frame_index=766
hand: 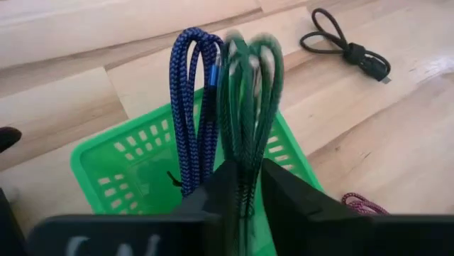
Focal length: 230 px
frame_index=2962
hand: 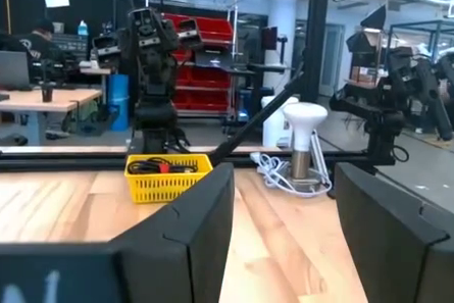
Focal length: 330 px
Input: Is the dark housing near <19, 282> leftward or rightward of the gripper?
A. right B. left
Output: B
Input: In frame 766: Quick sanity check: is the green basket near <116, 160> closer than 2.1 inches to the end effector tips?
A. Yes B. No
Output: B
